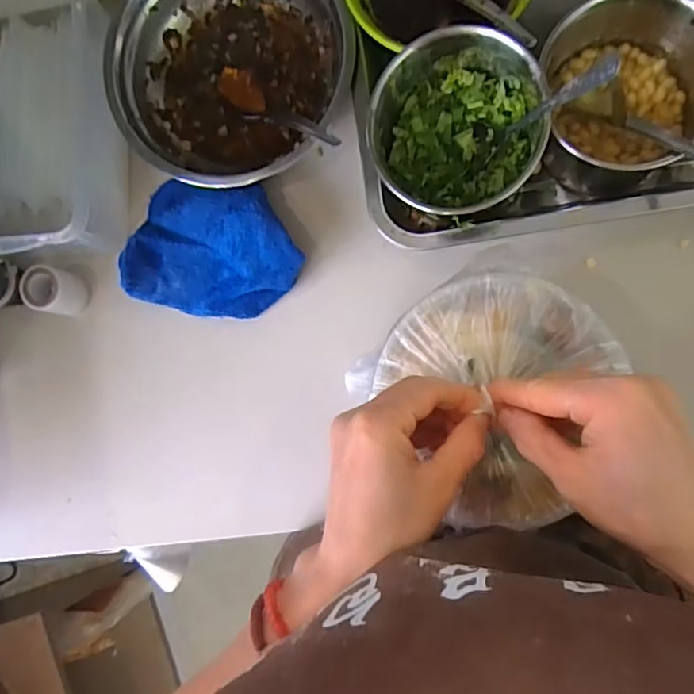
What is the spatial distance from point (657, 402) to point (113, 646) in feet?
4.80

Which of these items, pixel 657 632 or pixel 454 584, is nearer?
pixel 657 632

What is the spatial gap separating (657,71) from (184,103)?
1.263 feet

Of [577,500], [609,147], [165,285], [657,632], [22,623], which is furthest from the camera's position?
[22,623]

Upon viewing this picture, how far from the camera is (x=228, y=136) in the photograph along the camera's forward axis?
523 millimetres

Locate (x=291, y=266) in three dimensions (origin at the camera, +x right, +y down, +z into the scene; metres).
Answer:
(-0.044, -0.064, 0.484)

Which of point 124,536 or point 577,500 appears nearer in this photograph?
point 577,500

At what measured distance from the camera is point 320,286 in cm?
51.6

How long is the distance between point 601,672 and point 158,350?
45.3 cm

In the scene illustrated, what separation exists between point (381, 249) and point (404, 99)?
0.12 m

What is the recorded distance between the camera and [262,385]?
0.53 m

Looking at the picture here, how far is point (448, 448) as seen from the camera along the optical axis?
287 millimetres

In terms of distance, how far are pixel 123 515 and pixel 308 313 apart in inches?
9.72

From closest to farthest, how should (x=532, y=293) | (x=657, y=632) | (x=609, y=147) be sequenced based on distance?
(x=657, y=632) < (x=532, y=293) < (x=609, y=147)

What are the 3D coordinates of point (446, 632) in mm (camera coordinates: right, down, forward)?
(33, 95, 189)

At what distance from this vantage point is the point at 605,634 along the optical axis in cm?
17.8

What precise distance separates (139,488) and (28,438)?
0.391ft

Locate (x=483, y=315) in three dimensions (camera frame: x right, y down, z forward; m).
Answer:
(0.080, -0.018, 0.341)

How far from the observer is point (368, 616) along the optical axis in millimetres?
210

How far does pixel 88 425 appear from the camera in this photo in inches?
21.57

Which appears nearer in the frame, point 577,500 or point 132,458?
point 577,500

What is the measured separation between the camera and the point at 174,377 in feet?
1.76

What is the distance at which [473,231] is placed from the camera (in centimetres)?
45.3
